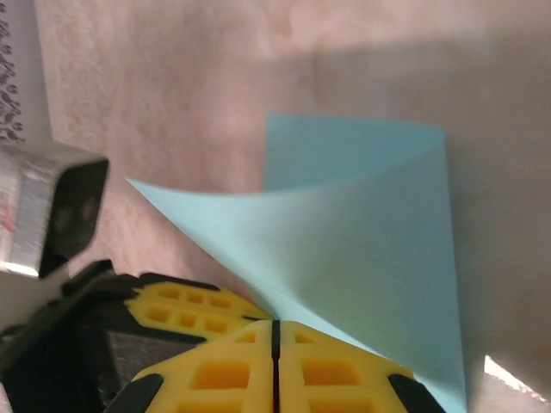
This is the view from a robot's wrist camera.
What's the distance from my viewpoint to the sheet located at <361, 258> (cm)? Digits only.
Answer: 11
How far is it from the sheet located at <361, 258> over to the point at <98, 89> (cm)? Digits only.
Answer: 32
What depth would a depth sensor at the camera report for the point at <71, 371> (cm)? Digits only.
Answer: 12
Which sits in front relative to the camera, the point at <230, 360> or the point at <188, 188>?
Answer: point at <230, 360>
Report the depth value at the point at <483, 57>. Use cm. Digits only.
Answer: 8
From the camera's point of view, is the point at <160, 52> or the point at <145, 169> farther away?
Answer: point at <145, 169>
